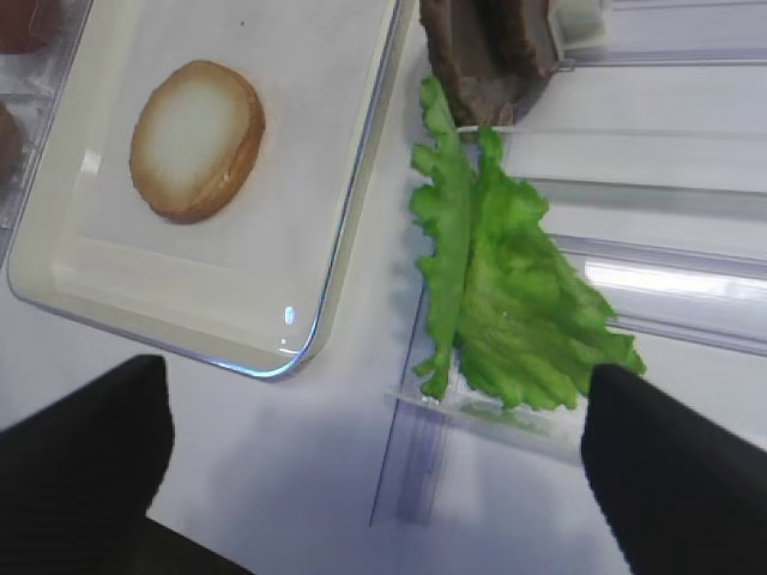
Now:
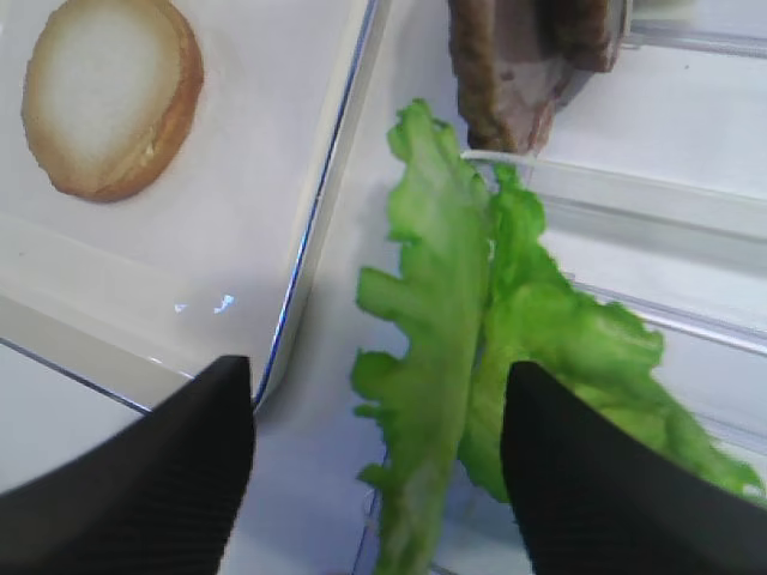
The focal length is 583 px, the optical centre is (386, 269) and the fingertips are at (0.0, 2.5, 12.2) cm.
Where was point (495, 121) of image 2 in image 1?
[463, 105]
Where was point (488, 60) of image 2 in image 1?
[451, 60]
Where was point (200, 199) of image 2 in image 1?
[263, 211]
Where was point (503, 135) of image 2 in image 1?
[471, 117]
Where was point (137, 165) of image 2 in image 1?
[217, 188]
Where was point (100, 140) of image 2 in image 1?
[188, 174]
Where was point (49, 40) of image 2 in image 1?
[151, 109]
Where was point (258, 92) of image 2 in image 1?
[305, 130]
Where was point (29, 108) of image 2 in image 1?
[135, 157]
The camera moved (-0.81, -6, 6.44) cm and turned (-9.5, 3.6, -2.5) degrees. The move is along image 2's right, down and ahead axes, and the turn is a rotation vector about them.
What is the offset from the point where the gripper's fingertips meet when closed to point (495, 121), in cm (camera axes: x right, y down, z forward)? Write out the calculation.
Same point in image 1: (463, 105)
Lens distortion: small
With the camera's turn undone = (463, 105) rotated by (9.5, -3.6, 2.5) degrees = (439, -1)
Parallax in y = -1 - 121 = -122 px
Pixels from centre = -1 - 269 = -270 px
Depth = (focal length * move down - pixels from centre * move ahead) / parallax = (583 * (-6) - (-270) * 6.44) / (-122) = (-3498 - (-1738.8)) / (-122) = -1759.2 / (-122) = 14.4 cm
Right of the camera = (x - centre x) * depth / focal length = (495 - 386) * 14.4 / 583 = 2.7 cm
Down from the camera = (y - centre y) * depth / focal length = (121 - 269) * 14.4 / 583 = -3.7 cm
Offset = (right, down, depth) - fingertips = (2.7, -3.7, 14.4) - (0.0, 2.5, 12.2) = (2.7, -6.2, 2.2) cm
Would closing now pinch that exact spot? no
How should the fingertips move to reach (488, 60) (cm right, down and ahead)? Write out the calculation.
Same point in image 1: (451, 60)
Lens distortion: small
With the camera's turn undone = (451, 60) rotated by (9.5, -3.6, 2.5) degrees = (430, -53)
Parallax in y = -53 - 60 = -113 px
Pixels from centre = -53 - 269 = -322 px
Depth = (focal length * move down - pixels from centre * move ahead) / parallax = (583 * (-6) - (-322) * 6.44) / (-113) = (-3498 - (-2073.68)) / (-113) = -1424.32 / (-113) = 12.6 cm
Right of the camera = (x - centre x) * depth / focal length = (488 - 386) * 12.6 / 583 = 2.2 cm
Down from the camera = (y - centre y) * depth / focal length = (60 - 269) * 12.6 / 583 = -4.5 cm
Offset = (right, down, depth) - fingertips = (2.2, -4.5, 12.6) - (0.0, 2.5, 12.2) = (2.2, -7.0, 0.4) cm
Would closing now pinch that exact spot? no
